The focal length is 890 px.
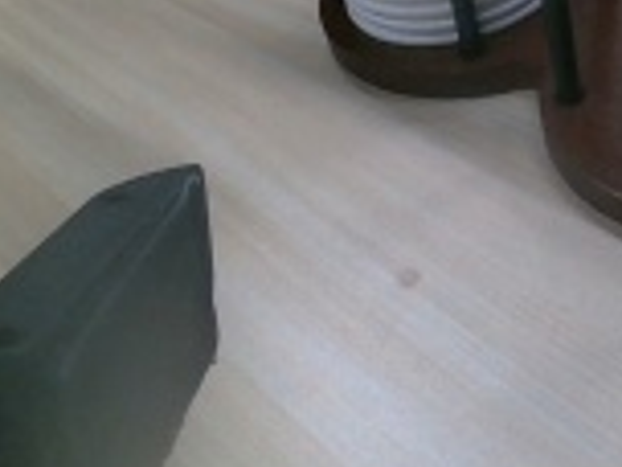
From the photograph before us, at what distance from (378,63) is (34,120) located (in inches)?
4.94

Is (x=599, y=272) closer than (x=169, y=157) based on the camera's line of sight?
Yes

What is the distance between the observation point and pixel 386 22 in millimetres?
260

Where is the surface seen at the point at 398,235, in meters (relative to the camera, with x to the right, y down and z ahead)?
(0.023, 0.000, 0.227)

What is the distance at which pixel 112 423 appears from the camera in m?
0.080

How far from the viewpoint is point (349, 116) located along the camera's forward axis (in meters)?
0.268

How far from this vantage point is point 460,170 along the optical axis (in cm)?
23.7

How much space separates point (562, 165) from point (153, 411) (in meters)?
0.152

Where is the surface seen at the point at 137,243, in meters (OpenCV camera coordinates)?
(-0.015, 0.001, 0.086)

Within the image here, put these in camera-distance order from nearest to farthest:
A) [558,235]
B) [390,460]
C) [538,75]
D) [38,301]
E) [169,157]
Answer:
1. [38,301]
2. [390,460]
3. [558,235]
4. [538,75]
5. [169,157]

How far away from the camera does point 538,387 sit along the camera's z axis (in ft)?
0.603

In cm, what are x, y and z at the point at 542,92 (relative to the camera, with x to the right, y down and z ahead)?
(6.2, -3.8, 23.2)

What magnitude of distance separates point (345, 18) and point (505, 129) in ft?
0.237

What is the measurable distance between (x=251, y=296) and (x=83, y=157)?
0.095m

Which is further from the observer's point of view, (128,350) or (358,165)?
(358,165)

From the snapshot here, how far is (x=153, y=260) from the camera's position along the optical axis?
88mm

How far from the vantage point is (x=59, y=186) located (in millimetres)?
286

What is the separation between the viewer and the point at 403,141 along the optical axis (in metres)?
0.252

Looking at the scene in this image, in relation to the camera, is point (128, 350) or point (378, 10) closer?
point (128, 350)

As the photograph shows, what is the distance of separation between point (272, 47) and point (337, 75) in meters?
0.034

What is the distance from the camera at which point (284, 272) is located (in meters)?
0.231

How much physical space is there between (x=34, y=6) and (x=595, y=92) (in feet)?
0.826

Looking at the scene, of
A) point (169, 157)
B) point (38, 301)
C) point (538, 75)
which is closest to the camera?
point (38, 301)
